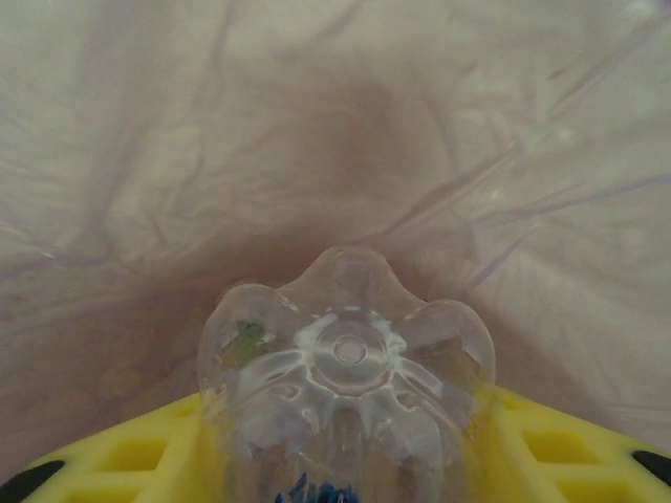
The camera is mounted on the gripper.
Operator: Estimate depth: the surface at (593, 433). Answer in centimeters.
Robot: 6.6 cm
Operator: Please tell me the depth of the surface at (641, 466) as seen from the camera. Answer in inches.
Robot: 2.3 in
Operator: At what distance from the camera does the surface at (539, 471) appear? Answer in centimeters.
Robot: 5.6 cm
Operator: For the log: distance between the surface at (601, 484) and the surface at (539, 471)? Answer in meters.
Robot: 0.008 m
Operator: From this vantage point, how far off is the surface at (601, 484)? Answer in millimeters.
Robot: 55 mm
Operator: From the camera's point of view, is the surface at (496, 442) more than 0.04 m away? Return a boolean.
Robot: true
